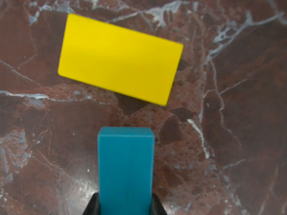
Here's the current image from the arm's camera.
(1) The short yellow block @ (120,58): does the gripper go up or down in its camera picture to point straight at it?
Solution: up
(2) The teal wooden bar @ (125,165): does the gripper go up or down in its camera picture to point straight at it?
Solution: up
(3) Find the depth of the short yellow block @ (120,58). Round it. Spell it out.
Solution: seven centimetres
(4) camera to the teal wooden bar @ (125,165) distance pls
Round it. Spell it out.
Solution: eight centimetres
